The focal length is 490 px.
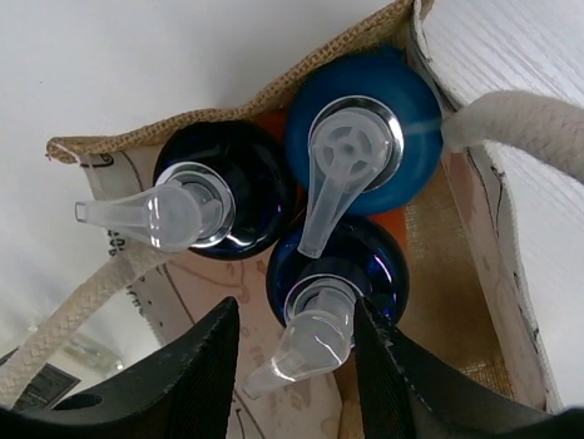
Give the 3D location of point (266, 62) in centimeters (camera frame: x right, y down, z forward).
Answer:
(-1.6, -9.6, 30.3)

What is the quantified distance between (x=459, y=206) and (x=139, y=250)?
171mm

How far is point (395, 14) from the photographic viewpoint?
0.460ft

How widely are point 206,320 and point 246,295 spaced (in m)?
0.127

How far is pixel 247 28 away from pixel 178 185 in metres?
0.185

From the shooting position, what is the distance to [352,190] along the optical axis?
0.435ft

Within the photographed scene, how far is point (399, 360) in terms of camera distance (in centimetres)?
9.6

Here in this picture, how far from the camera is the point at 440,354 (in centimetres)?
31.7

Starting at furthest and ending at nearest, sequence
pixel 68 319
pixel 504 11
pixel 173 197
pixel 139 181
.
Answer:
pixel 504 11 → pixel 139 181 → pixel 68 319 → pixel 173 197

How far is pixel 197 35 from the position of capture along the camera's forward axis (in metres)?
0.308

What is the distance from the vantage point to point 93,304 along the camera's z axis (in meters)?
0.165

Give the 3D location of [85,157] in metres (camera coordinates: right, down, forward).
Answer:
(-0.070, -0.021, 0.169)

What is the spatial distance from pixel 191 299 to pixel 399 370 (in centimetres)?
13.3

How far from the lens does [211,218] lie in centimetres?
15.1

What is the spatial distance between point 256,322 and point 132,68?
0.187 m

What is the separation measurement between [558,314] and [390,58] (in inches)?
8.83

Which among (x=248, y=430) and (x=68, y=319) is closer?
(x=68, y=319)

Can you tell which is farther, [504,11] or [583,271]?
[583,271]

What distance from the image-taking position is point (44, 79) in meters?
0.336

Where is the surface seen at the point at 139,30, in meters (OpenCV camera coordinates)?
(-0.096, -0.118, 0.315)

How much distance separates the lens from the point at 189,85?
31.6 cm

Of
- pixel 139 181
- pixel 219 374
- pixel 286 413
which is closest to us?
pixel 219 374
